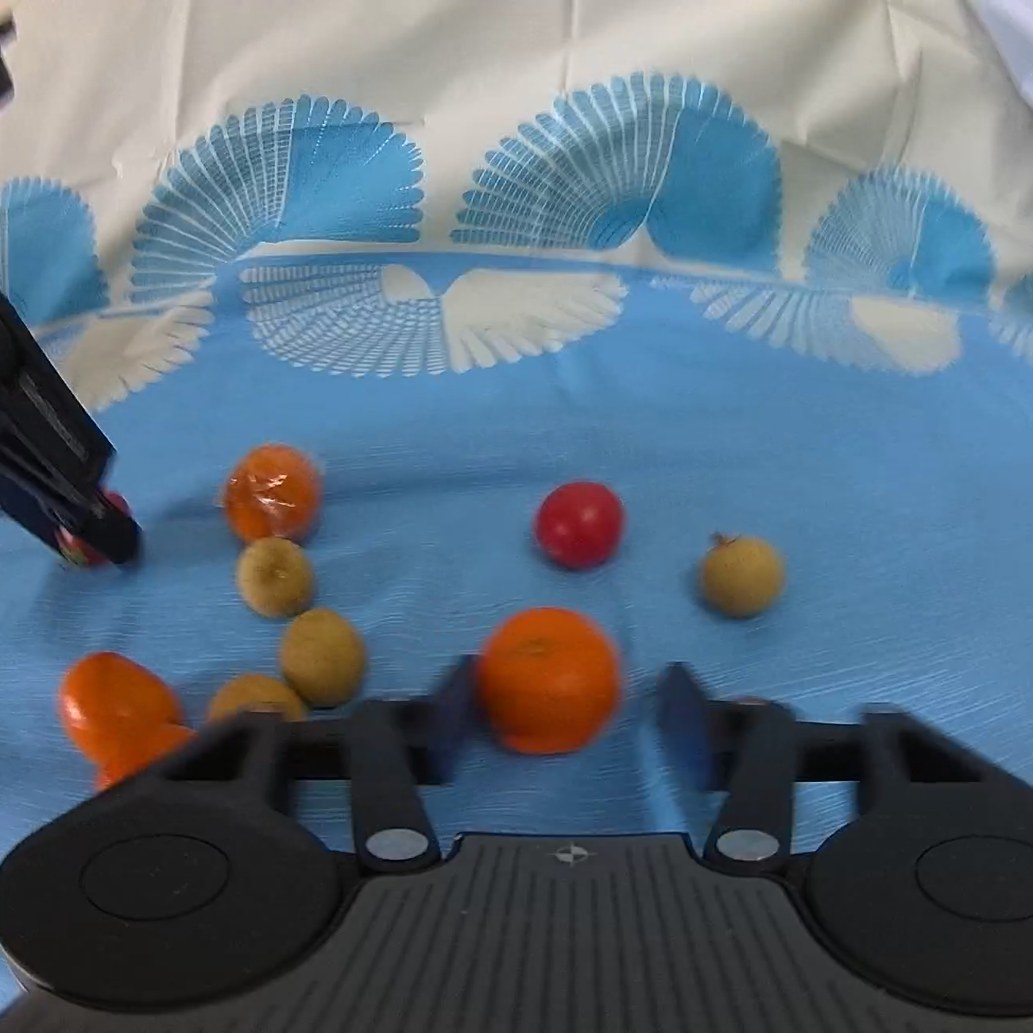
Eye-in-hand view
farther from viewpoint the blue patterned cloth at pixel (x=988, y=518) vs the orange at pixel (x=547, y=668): blue patterned cloth
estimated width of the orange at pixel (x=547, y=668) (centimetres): 3
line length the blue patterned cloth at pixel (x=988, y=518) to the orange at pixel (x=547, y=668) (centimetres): 23
